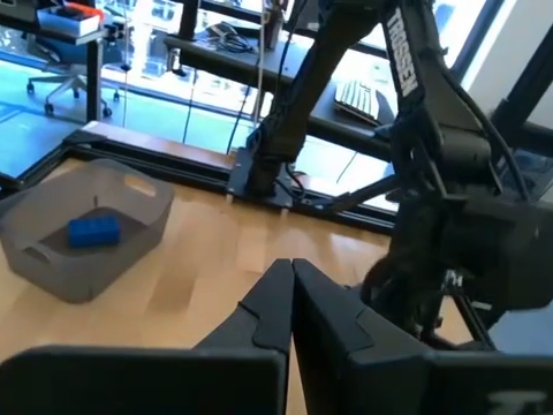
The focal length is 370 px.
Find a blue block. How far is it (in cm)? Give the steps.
Position in the image: (90, 231)
Opposite edges: (92, 217), (94, 245)
Size in the image = sqrt((94 - 92)^2 + (245 - 217)^2) = 28 px
Physical size: about 4.2 cm
Distance = focal length * physical size / size in the image = 370 * 4.2 / 28 = 55.5 cm
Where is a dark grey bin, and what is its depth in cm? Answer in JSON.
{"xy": [104, 188], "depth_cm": 60.0}
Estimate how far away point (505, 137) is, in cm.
63.7
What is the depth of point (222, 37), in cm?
124.7
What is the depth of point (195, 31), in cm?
116.4
